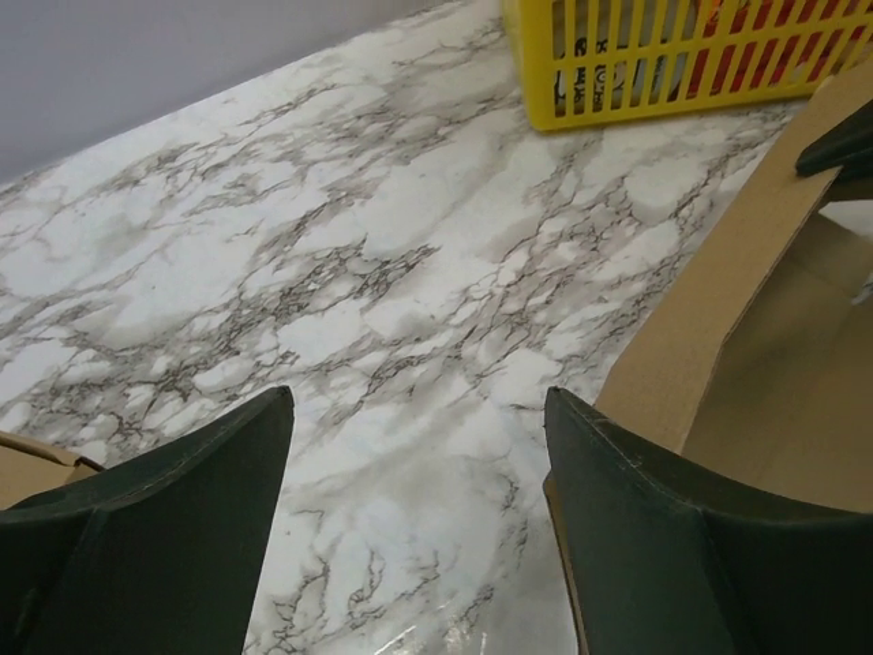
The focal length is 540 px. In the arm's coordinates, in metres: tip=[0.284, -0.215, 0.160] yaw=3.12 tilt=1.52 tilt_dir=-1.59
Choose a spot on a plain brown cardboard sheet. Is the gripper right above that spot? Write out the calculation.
Plain brown cardboard sheet: pixel (744, 374)
Going straight down, the gripper lands at: (463, 546)
Error right in the image: about 0.156 m
Error up in the image: about 0.080 m
Image right, in the arm's axes = (cos(yaw), sin(yaw)) = (cos(3.12), sin(3.12)) = (-1.000, 0.022)
Image up, in the arm's axes = (-sin(yaw), cos(yaw)) = (-0.022, -1.000)
Move = error right * image right + error up * image up = 0.156 * (-1.000, 0.022) + 0.080 * (-0.022, -1.000) = (-0.158, -0.077) m
New position = tip + move = (0.284, -0.215) + (-0.158, -0.077) = (0.126, -0.292) m
Distance to move = sqrt((-0.158)^2 + (-0.077)^2) = 0.176 m
Lined up (within 0.02 m)? 0.176 >= 0.02, so no
